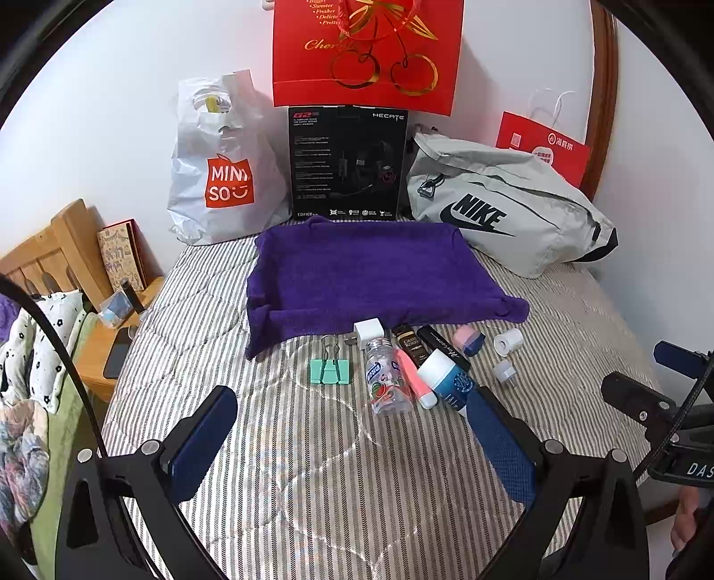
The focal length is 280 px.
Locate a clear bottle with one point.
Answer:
[388, 379]

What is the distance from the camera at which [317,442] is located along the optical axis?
0.240 m

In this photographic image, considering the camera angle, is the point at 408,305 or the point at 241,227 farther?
the point at 241,227

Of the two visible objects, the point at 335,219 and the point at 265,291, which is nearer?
the point at 265,291

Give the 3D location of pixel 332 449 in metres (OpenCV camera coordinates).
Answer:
(-0.019, 0.133, 0.236)

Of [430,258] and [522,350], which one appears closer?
[522,350]

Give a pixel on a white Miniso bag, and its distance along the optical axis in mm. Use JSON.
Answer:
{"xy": [223, 174], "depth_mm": 369}

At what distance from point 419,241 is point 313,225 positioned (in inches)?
7.50

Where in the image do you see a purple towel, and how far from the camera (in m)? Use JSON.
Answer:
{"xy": [370, 272], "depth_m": 0.414}

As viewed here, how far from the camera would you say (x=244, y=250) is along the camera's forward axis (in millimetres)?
461

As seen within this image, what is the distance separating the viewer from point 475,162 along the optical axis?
414mm

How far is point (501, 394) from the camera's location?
0.277 meters

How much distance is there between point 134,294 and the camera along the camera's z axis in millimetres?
545

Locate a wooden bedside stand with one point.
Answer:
(111, 339)

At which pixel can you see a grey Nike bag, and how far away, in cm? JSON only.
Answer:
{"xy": [504, 214], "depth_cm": 39.7}

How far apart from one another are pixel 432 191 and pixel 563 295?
0.324m

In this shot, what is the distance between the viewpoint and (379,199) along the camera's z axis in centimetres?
51.1

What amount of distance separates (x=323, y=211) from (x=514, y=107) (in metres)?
0.525

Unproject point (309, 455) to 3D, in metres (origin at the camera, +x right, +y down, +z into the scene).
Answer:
(-0.041, 0.138, 0.230)

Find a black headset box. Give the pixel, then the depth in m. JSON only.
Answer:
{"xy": [348, 165], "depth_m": 0.456}

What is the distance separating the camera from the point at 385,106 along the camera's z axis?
370mm

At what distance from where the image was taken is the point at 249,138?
33.7cm

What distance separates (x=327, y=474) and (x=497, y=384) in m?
0.218
